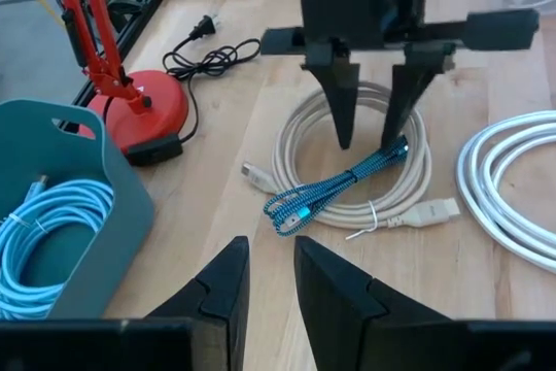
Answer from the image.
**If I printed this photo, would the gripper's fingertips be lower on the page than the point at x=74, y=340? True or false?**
False

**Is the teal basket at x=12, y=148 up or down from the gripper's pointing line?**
Down

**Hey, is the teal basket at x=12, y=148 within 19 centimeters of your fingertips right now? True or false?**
False

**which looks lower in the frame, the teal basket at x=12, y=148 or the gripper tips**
The gripper tips

